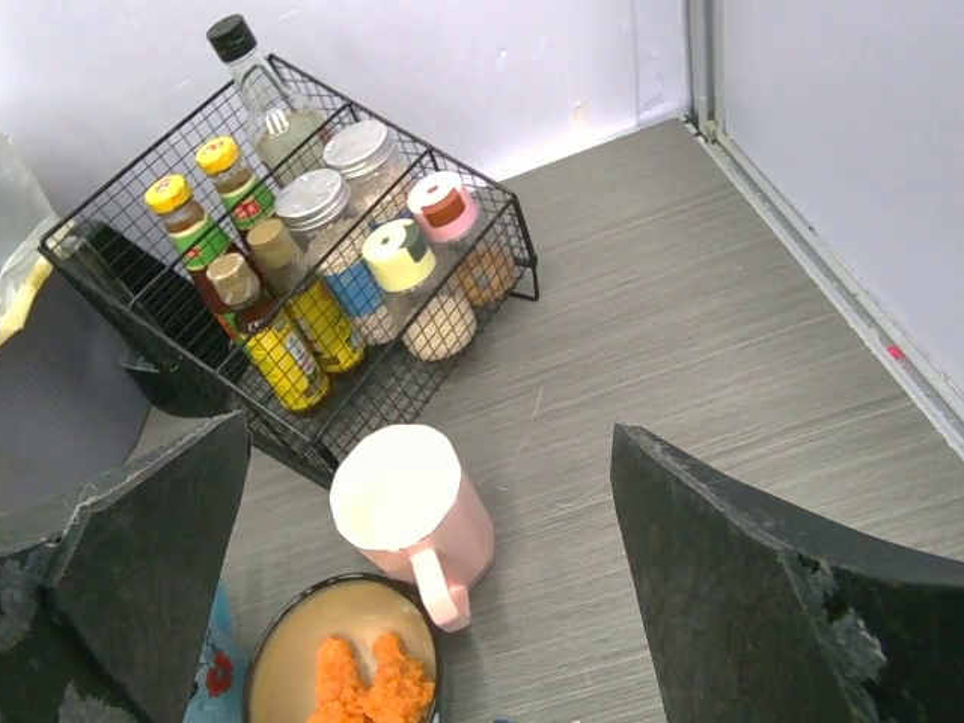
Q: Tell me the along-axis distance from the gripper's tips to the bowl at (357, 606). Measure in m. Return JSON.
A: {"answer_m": 0.063}
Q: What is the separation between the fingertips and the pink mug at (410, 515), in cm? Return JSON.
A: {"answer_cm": 22.9}
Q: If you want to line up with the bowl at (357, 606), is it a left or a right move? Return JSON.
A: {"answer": "left"}
